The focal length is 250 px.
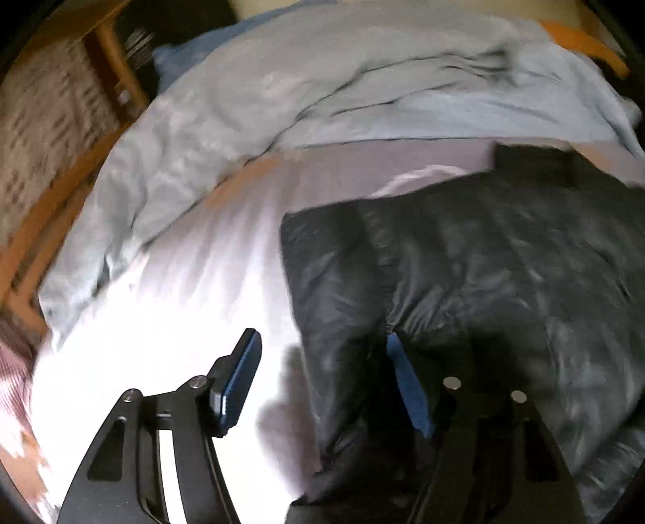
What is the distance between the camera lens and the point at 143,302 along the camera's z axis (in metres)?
0.235

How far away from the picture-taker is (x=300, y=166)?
0.326m

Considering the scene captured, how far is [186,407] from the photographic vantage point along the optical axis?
0.060 metres

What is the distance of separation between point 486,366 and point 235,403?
4.39 inches

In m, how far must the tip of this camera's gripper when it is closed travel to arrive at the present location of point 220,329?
0.091

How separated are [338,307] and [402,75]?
1.402ft

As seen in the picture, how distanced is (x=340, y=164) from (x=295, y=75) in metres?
0.197

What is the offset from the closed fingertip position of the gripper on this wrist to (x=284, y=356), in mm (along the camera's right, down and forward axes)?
(-22, 21, 19)

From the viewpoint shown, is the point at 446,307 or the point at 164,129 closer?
the point at 446,307

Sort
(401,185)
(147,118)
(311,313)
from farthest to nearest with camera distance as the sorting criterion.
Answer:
(147,118) > (401,185) > (311,313)

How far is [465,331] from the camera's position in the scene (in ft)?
0.351

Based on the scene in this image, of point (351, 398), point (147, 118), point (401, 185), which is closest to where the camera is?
point (351, 398)

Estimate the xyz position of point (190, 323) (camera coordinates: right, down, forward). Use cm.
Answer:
(-11.3, 4.7, 19.2)

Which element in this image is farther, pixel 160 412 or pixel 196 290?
pixel 196 290

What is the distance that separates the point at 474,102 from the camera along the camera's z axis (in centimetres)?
25.2

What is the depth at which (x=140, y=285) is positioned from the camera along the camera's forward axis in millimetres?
260

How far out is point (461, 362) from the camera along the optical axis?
99mm

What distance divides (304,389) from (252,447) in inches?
1.96

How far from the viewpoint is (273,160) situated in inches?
14.51

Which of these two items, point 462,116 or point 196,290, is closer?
point 196,290

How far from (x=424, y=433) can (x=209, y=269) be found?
0.228 meters

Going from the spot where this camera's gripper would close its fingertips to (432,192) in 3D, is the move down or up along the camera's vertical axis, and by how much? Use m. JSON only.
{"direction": "up", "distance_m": 0.090}

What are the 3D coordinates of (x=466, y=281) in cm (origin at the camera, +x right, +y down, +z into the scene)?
(8.0, 0.7, 11.8)

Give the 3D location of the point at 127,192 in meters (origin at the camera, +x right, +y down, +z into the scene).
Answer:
(-0.380, -0.153, 0.363)

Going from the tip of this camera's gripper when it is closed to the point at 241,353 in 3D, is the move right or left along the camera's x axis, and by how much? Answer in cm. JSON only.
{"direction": "left", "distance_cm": 3.1}

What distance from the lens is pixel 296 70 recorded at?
1.036 feet

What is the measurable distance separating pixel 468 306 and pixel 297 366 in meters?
0.105
